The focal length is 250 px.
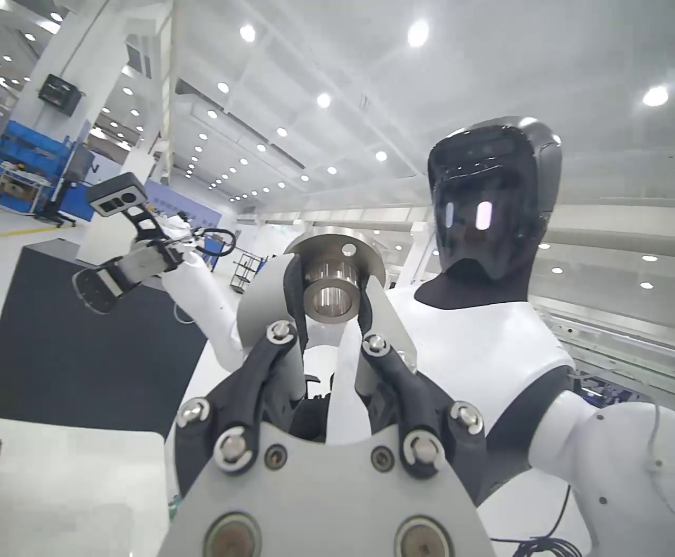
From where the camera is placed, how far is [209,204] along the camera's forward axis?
7650 millimetres

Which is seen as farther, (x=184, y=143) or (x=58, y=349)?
(x=184, y=143)

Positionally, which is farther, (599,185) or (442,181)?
(599,185)

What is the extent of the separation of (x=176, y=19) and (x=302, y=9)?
2729 mm

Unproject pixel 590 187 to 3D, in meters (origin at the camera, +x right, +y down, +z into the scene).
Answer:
(4.563, -1.651, 4.047)

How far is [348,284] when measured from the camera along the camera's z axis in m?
0.13

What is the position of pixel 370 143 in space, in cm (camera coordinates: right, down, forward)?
(91.0, -303.3, 543.9)

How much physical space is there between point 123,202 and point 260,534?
426 mm

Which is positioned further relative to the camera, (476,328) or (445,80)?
(445,80)

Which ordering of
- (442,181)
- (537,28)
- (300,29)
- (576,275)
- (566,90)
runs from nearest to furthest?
(442,181) < (537,28) < (566,90) < (300,29) < (576,275)

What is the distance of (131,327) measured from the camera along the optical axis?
101.4cm

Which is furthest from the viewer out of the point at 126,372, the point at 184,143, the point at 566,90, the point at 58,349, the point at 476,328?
the point at 184,143

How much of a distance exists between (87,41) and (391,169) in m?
6.21

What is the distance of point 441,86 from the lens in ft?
12.19

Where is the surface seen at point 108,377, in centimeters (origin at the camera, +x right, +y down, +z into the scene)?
(-92.8, 40.1, 101.0)

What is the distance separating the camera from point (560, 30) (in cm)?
244.5

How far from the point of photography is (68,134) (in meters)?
4.05

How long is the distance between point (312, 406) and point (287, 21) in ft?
17.28

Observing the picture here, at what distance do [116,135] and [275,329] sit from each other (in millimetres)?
8925

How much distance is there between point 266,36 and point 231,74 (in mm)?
1436

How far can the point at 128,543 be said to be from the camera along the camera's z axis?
361 millimetres

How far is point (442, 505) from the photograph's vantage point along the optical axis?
53 mm

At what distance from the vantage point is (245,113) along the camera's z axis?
5.99 m
